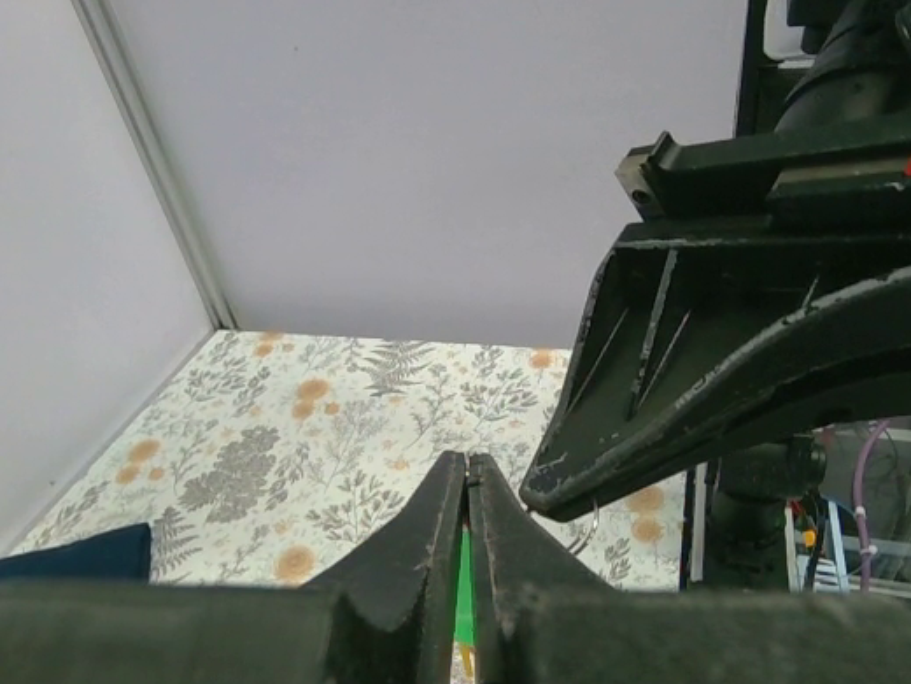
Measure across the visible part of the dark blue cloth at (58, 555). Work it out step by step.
Real size ≈ 15.1 cm
Edge pixels: (3, 557), (150, 552)
Apparent size = sqrt((150 - 3)^2 + (557 - 552)^2) = 147 px
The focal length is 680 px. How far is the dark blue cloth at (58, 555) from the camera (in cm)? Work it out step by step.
Depth = focal length * real size / apparent size = 680 * 15.1 / 147 = 69.9 cm
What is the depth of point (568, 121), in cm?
76.1
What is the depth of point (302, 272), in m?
1.00
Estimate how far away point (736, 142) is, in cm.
17.3
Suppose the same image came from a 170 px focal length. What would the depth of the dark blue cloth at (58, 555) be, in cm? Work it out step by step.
Depth = focal length * real size / apparent size = 170 * 15.1 / 147 = 17.5 cm
